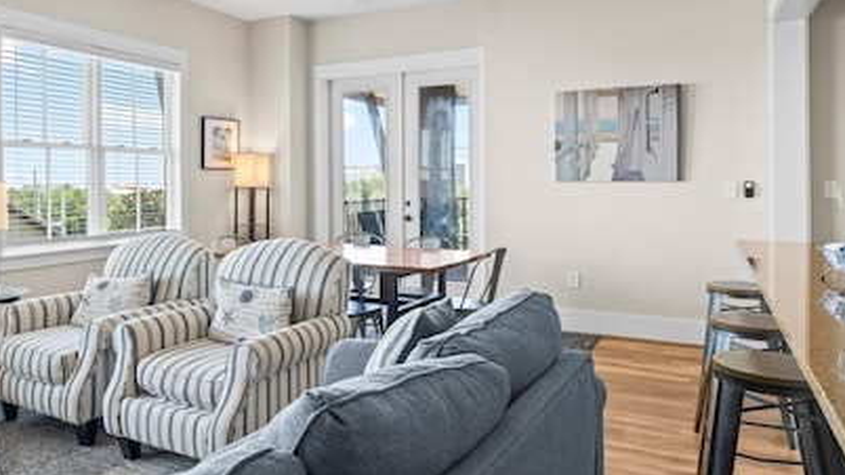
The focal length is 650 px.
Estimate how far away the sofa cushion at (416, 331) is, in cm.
163.1
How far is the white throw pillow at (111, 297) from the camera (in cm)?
329.9
